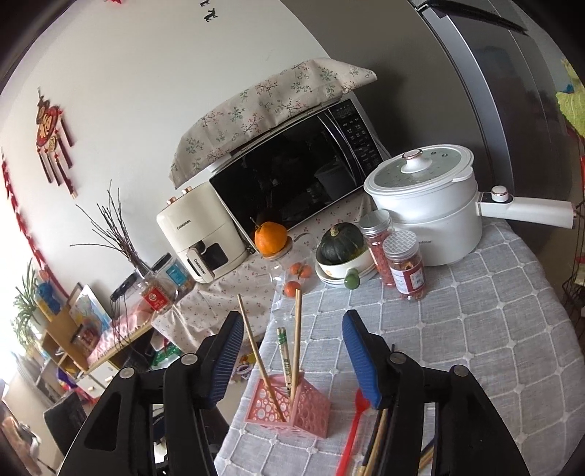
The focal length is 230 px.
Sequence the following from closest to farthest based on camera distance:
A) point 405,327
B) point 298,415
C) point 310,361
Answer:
point 298,415
point 405,327
point 310,361

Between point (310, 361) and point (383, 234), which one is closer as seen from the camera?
point (383, 234)

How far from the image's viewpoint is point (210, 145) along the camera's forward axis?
1.534 feet

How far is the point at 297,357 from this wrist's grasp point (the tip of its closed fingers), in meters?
0.128

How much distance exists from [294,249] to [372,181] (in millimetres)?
242

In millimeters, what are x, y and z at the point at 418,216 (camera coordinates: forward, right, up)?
(321, 201, 67)

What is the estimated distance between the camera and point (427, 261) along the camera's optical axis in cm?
37.0

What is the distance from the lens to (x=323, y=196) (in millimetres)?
597

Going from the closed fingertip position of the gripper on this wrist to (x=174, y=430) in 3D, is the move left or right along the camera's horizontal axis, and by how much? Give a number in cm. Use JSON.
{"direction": "left", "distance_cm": 3.6}

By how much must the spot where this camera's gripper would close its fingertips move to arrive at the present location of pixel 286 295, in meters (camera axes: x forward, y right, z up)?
(0.448, -0.022, -0.060)

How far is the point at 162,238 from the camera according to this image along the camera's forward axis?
2.884 feet

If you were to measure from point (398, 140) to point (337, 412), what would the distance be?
0.829 metres

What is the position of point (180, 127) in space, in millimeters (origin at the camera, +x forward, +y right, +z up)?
(715, -460, 523)

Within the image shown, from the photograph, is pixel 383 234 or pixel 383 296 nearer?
pixel 383 234

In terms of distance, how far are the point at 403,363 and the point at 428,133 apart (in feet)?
2.276

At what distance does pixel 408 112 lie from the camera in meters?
0.525

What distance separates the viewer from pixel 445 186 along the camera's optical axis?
268 mm

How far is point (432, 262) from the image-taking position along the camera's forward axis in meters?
0.365

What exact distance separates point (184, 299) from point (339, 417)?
25.07 inches

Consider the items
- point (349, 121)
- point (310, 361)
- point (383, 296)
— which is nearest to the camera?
point (310, 361)

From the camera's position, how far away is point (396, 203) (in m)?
0.333

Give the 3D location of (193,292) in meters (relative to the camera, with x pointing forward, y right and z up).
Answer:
(0.712, -0.346, -0.120)

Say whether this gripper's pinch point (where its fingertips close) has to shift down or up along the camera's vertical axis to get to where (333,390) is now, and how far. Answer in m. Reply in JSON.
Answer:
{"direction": "down", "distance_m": 0.172}

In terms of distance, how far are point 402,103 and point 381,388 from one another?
75.5 centimetres

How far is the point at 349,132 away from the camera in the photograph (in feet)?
1.700

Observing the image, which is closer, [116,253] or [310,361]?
[310,361]

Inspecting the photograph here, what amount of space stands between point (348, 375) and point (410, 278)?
0.599 feet
